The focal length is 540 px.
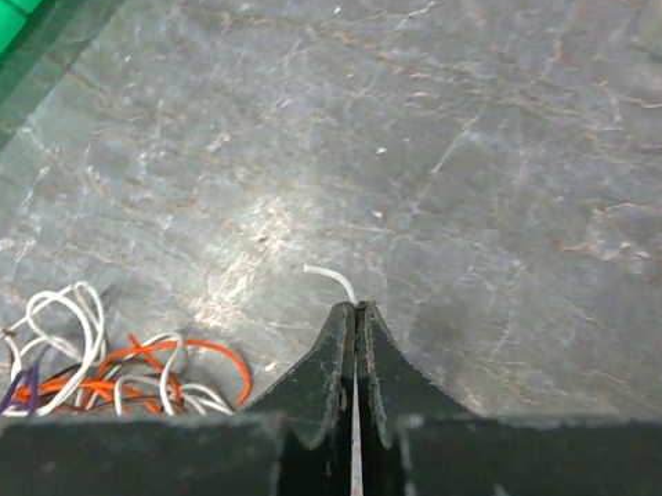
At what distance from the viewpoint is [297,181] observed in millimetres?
218

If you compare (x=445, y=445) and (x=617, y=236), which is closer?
(x=445, y=445)

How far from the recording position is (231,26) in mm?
229

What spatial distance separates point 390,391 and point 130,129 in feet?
0.613

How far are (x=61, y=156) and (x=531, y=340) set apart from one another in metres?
0.206

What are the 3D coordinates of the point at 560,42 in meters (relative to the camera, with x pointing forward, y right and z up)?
(0.209, 0.091, 0.082)

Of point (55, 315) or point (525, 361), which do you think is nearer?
point (525, 361)

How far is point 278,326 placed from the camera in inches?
8.42

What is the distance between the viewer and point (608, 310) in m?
0.196

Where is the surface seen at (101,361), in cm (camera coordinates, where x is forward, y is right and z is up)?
(21.9, -9.1, -4.5)

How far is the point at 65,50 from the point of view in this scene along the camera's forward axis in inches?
9.42

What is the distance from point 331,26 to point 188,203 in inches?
3.67

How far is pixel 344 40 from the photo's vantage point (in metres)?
0.221

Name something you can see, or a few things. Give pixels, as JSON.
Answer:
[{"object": "white cable", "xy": [326, 272]}]

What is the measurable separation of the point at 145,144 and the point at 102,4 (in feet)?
0.218

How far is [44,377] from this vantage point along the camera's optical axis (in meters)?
0.225

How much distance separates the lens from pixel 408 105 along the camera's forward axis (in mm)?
215

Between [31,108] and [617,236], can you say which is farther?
[31,108]
